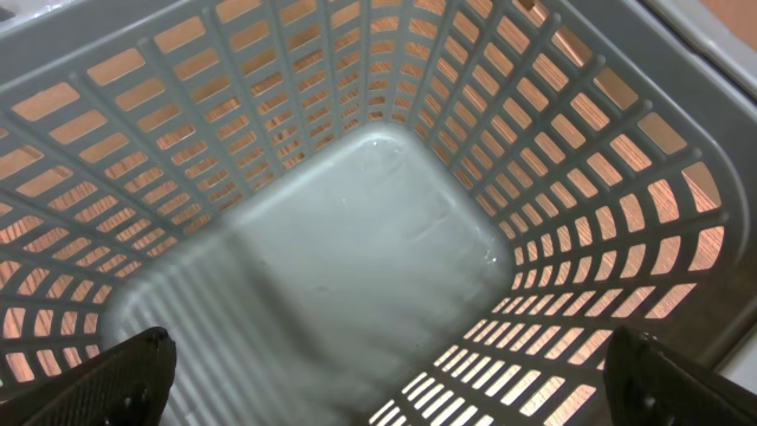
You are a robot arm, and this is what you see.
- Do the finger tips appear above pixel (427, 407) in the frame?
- yes
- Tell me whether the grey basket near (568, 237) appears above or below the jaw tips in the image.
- above
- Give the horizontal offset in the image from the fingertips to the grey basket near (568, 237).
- 148 mm right
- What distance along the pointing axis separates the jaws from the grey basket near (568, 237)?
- ~192 mm
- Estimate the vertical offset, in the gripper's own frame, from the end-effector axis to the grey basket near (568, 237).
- 76 mm down
